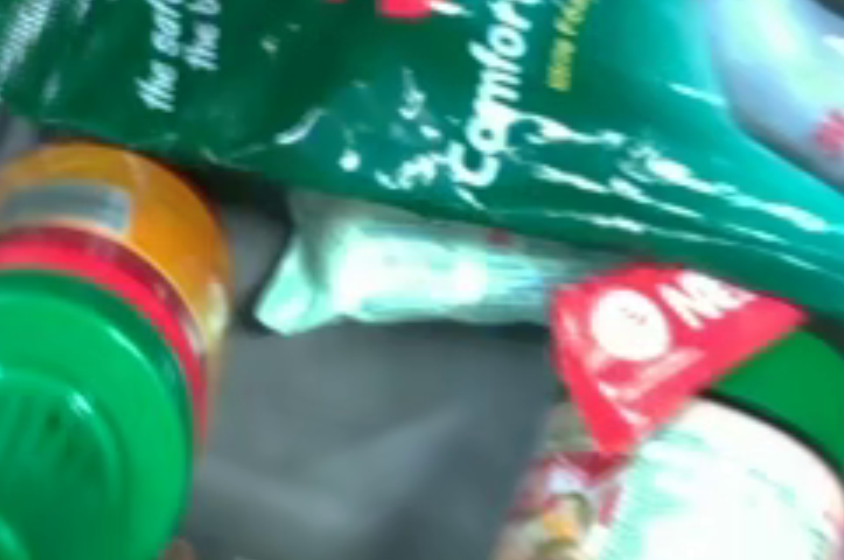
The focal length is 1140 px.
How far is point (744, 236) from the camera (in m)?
0.22
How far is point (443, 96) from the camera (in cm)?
22.7
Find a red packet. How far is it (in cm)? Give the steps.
Position in the image: (656, 330)
Opposite edges: (619, 272), (706, 387)
Size in the image = √((706 - 619)² + (387 - 272)²) = 144 px
Physical size ≈ 2.7 cm
Distance from the camera = focal length × physical size / size in the image = 1140 × 2.7 / 144 = 21.4 cm
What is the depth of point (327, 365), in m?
0.28
